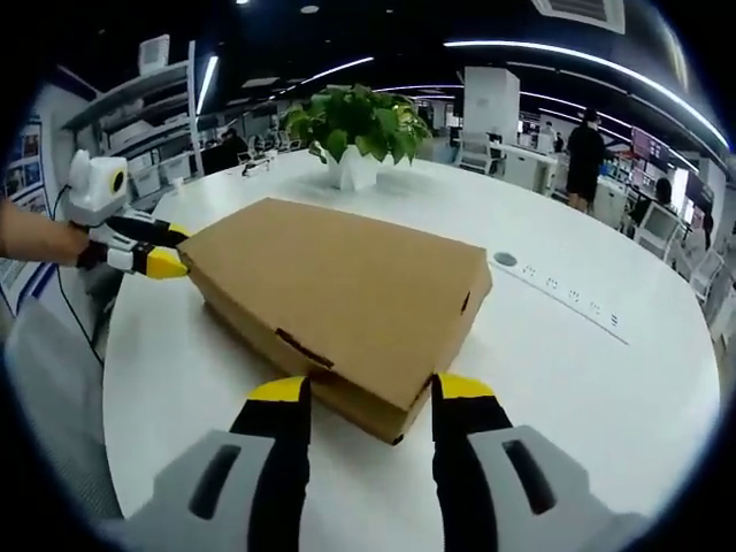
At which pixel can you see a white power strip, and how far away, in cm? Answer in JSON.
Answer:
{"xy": [564, 293], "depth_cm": 26.7}

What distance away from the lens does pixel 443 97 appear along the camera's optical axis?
4608 millimetres

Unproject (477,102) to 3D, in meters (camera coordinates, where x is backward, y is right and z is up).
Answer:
(-3.956, 2.385, 3.692)

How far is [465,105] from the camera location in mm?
4167

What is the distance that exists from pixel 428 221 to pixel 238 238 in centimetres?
35.1

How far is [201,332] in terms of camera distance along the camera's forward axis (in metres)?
0.233

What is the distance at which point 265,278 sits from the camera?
160 mm

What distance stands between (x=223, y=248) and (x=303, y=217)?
0.283ft

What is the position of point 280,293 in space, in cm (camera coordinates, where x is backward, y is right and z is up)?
(-14.6, -5.6, -1.4)

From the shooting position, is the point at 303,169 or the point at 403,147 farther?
the point at 303,169

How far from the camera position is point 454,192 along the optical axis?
2.043 ft

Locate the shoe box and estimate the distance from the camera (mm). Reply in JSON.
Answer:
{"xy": [345, 301], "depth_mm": 137}

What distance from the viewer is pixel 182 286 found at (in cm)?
30.5

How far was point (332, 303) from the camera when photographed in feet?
0.451

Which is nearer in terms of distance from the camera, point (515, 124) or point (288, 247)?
point (288, 247)

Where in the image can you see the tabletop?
(575, 380)

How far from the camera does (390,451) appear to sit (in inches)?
5.56

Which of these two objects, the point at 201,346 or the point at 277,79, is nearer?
the point at 201,346

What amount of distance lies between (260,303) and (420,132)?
61.5 centimetres

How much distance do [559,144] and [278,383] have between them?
6347 mm
